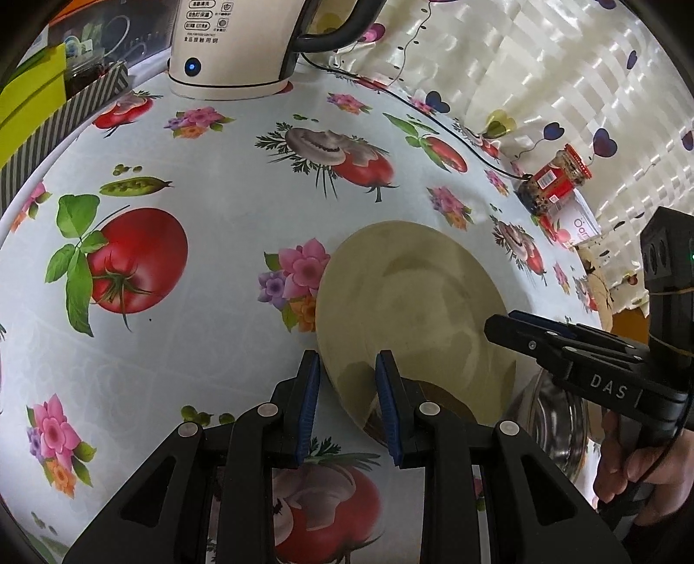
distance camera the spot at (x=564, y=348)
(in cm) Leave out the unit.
10
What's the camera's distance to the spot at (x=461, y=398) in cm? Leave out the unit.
14
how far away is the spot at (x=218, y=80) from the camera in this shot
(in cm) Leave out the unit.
17
